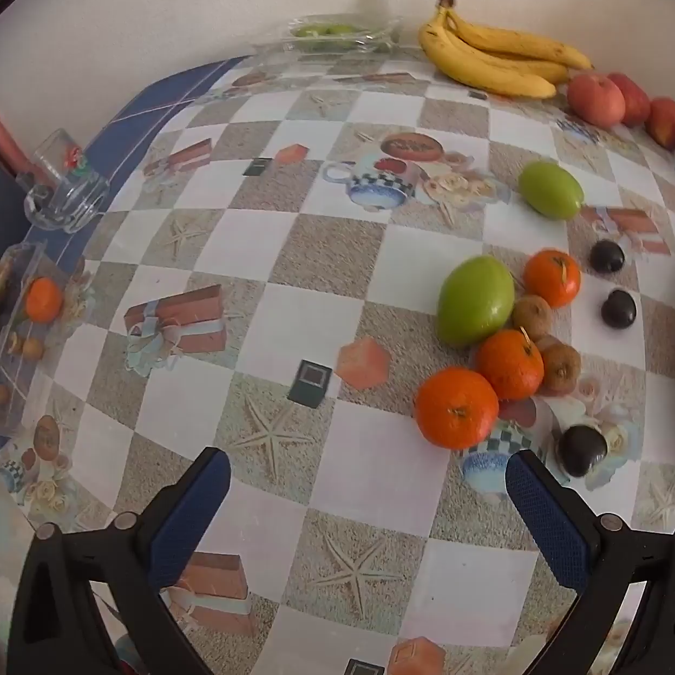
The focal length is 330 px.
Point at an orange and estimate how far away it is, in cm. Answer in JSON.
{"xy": [457, 405], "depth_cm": 14.1}
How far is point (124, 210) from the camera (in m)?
0.26
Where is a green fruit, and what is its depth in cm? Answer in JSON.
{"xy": [474, 302], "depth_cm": 15.9}
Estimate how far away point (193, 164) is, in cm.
26.2
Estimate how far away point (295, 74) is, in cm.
31.1
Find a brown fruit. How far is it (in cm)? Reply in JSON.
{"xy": [562, 363], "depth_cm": 15.4}
